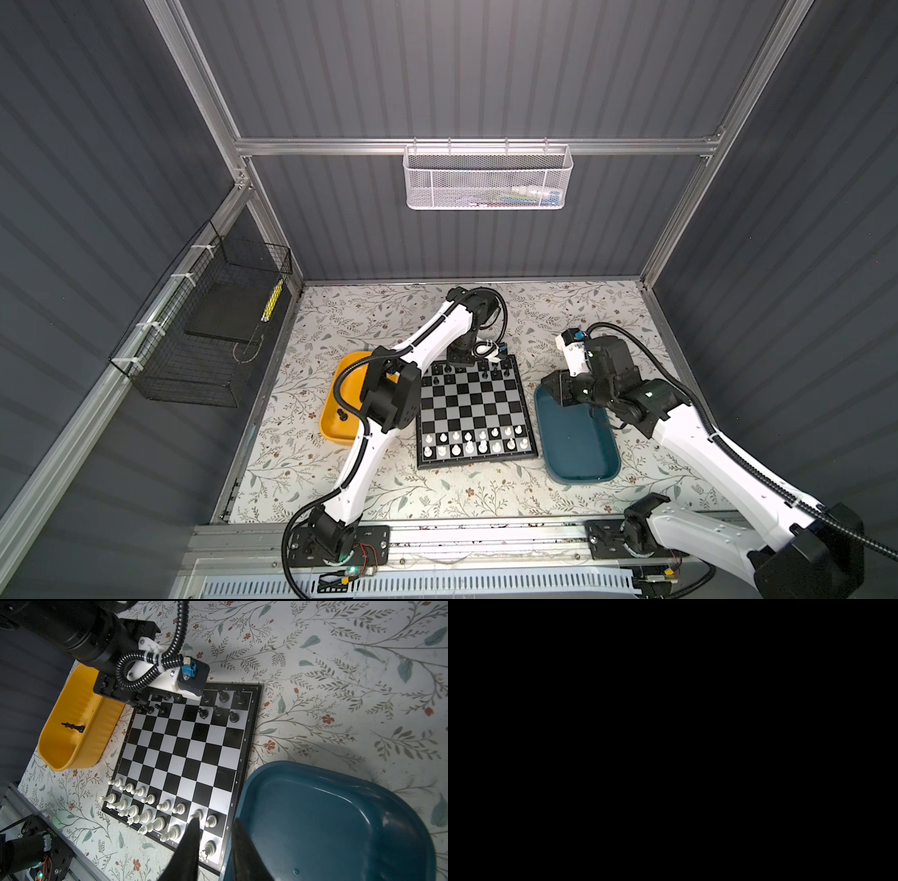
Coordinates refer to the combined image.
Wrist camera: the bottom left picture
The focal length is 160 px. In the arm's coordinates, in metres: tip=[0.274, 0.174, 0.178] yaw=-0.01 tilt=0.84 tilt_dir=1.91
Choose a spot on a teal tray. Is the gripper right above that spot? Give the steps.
Teal tray: pixel (327, 819)
Spot straight below the gripper: (247, 807)
Error right in the picture ≈ 0.097 m
Error up in the picture ≈ -0.016 m
Picture right, in the arm's axes = (cos(yaw), sin(yaw)) = (cos(-0.01), sin(-0.01)) = (1.000, -0.010)
Picture up, in the arm's axes = (-sin(yaw), cos(yaw)) = (0.010, 1.000)
Move = error right · picture right + error up · picture up = 0.097 · (1.000, -0.010) + (-0.016) · (0.010, 1.000) = (0.097, -0.017) m
Target = tip + move = (0.274, 0.174) + (0.097, -0.017) = (0.371, 0.157) m
Length of the move = √(0.097² + (-0.017)²) = 0.098 m
Lined up (within 0.02 m)? 0.098 ≥ 0.02, so no
